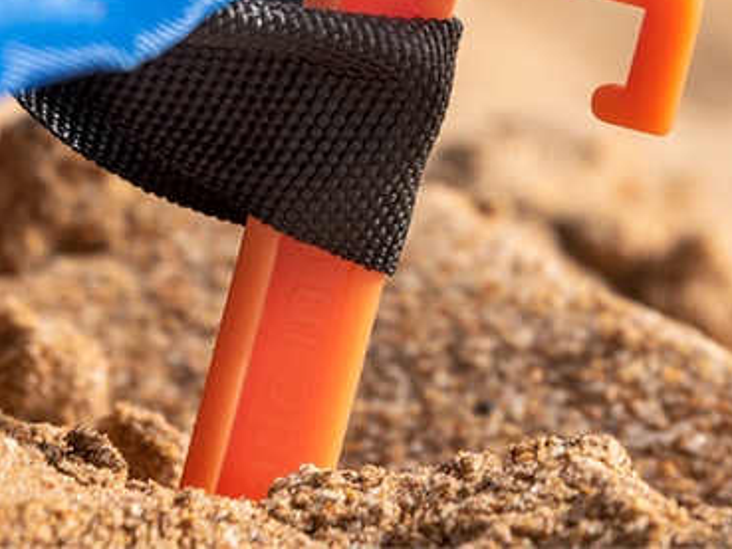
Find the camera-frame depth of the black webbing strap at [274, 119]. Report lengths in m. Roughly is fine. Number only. 0.28
